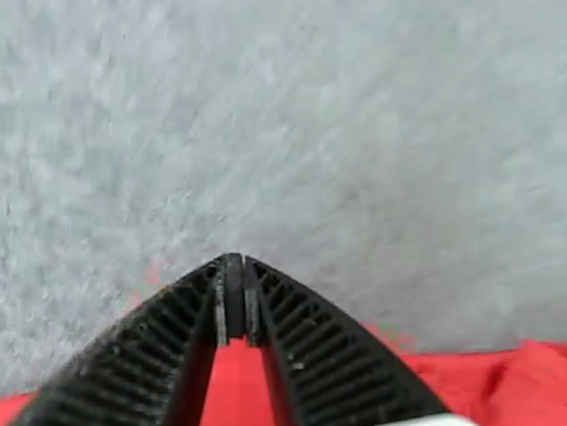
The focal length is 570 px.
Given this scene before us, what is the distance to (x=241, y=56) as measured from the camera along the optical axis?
0.823ft

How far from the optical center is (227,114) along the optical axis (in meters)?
0.251

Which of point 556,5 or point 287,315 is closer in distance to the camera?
point 287,315

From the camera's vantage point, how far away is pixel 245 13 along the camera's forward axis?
25.0 centimetres

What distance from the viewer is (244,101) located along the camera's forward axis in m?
0.252

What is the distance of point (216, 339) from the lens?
123mm

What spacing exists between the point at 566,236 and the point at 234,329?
0.224 metres

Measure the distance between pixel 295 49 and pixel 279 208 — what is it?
0.239 ft

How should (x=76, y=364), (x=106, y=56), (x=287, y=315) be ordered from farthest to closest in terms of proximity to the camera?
(x=106, y=56)
(x=287, y=315)
(x=76, y=364)

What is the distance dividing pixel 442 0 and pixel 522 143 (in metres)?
0.080

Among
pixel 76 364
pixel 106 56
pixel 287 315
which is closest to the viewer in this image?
pixel 76 364

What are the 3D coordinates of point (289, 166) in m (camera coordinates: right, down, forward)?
(0.003, -0.021, 0.258)

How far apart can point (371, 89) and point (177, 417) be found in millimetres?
202

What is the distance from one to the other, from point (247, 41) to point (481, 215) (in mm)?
139

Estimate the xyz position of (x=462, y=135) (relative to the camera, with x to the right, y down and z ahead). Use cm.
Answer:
(8.6, -3.7, 27.5)

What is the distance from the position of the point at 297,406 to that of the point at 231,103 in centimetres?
18.3

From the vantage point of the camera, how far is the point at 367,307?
0.265 m

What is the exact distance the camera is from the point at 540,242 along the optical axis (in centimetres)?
28.7

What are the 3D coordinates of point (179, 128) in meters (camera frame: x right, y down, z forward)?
(-0.046, -0.037, 0.247)

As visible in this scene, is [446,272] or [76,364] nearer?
[76,364]

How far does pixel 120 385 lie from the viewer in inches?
3.50

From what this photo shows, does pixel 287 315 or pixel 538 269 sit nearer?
pixel 287 315

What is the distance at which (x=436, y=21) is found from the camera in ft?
0.886
